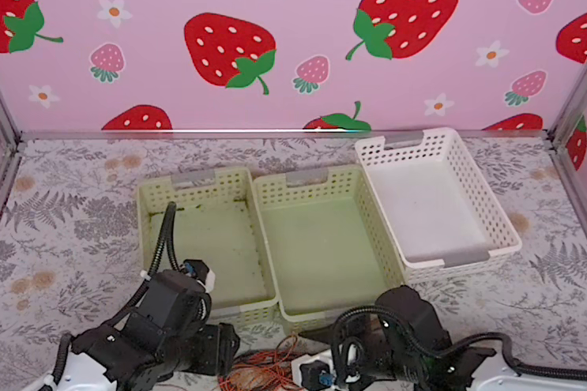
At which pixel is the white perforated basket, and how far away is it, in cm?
(430, 204), 112.8 cm
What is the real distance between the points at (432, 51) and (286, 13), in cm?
30.0
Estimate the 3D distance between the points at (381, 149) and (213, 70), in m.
0.37
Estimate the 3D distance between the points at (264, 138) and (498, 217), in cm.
48.9
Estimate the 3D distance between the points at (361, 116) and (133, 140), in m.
0.49
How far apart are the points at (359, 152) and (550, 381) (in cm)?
62.5
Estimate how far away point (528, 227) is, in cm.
108.7
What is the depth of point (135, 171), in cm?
117.9
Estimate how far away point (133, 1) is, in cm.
104.0
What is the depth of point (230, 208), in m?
1.10
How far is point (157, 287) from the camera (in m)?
0.65
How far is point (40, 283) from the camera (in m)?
1.02
